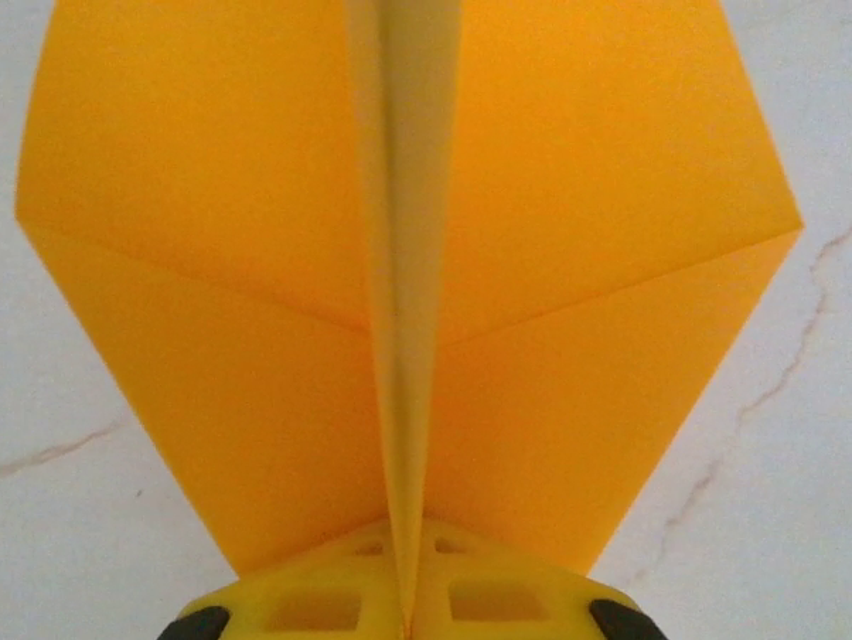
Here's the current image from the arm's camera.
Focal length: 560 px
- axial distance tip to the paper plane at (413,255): 1.3 centimeters
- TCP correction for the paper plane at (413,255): 0.0 centimeters right, 4.7 centimeters up
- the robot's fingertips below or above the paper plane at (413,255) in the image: below
